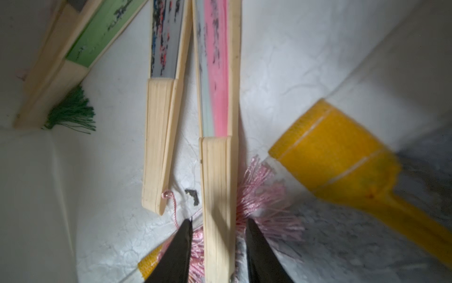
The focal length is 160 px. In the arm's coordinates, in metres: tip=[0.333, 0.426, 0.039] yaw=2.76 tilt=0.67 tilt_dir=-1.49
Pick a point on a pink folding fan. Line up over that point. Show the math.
Pink folding fan: at (216, 171)
Going straight down, the gripper lands at: (226, 223)
Error right in the picture ≈ -0.006 m
Error up in the picture ≈ 0.032 m
Picture right, in the arm's axes = (cos(yaw), sin(yaw)) = (cos(2.76), sin(2.76)) = (-0.928, 0.372)
Picture up, in the arm's axes = (-sin(yaw), cos(yaw)) = (-0.372, -0.928)
Move = error right × picture right + error up × picture up = -0.006 × (-0.928, 0.372) + 0.032 × (-0.372, -0.928) = (-0.006, -0.032) m
Goal = tip + move = (0.333, 0.426) + (-0.006, -0.032) = (0.327, 0.394) m
Length of the move = √((-0.006)² + (-0.032)²) = 0.033 m
Lined up already (within 0.02 m)? 0.033 ≥ 0.02, so no
